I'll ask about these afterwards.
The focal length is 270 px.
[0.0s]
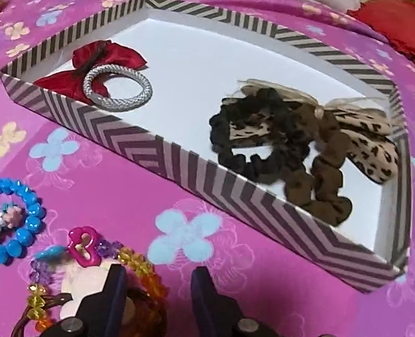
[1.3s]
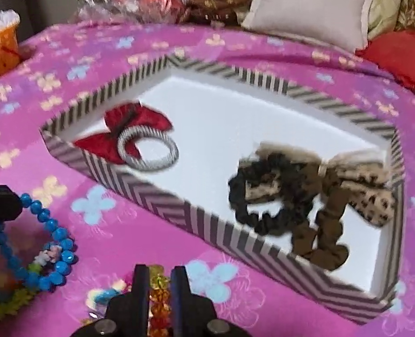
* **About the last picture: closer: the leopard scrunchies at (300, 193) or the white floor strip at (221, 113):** The leopard scrunchies
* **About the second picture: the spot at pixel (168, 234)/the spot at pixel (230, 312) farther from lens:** The spot at pixel (168, 234)
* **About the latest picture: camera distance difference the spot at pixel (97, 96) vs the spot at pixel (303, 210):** 11.7 cm
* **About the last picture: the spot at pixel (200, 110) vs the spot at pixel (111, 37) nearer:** The spot at pixel (200, 110)
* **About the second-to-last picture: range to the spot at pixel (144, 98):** 20.5 cm
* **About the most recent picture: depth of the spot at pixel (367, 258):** 17.7 cm
